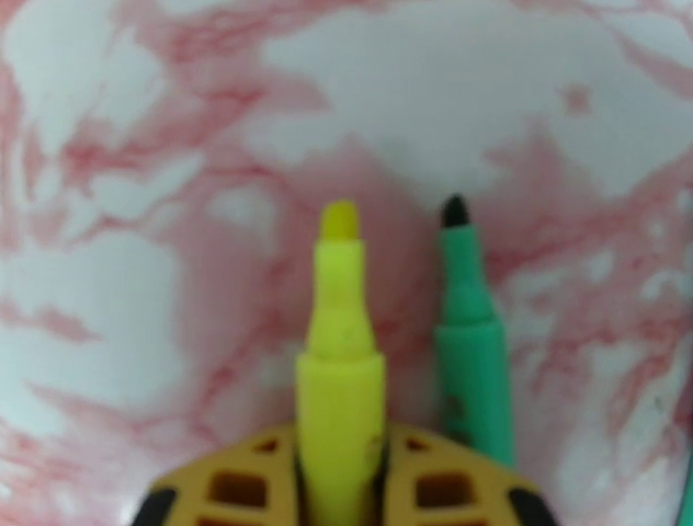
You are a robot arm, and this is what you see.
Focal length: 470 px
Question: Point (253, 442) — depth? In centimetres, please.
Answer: ~8.1 centimetres

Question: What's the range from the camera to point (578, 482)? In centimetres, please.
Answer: ~9.8 centimetres

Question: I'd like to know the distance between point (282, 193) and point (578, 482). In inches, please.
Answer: ~4.2 inches

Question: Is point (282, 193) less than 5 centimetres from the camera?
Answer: no

